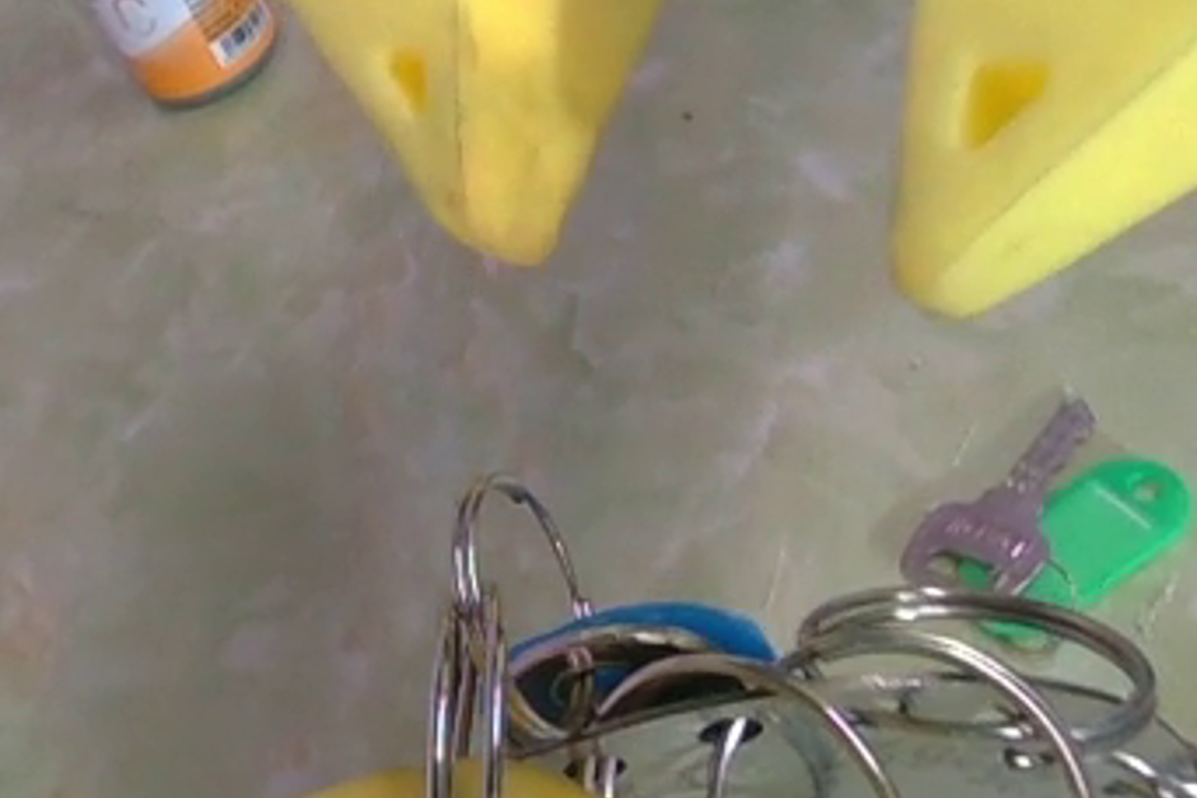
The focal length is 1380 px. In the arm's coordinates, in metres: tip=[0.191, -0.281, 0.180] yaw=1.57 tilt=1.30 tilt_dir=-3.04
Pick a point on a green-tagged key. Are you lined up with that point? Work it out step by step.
Green-tagged key: pixel (1076, 523)
Going straight down, the gripper lands: below the picture
Offset right in the picture ≈ 0.067 m
Offset up in the picture ≈ 0.113 m
Picture right, in the arm's axes = (cos(yaw), sin(yaw)) = (cos(1.57), sin(1.57)) = (0.001, 1.000)
Picture up, in the arm's axes = (-sin(yaw), cos(yaw)) = (-1.000, 0.001)
Move = offset right · picture right + offset up · picture up = 0.067 · (0.001, 1.000) + 0.113 · (-1.000, 0.001) = (-0.113, 0.067) m
Goal = tip + move = (0.191, -0.281) + (-0.113, 0.067) = (0.078, -0.214) m
Length of the move = √((-0.113)² + 0.067²) = 0.131 m
Lined up (within 0.02 m)? 0.131 ≥ 0.02, so no
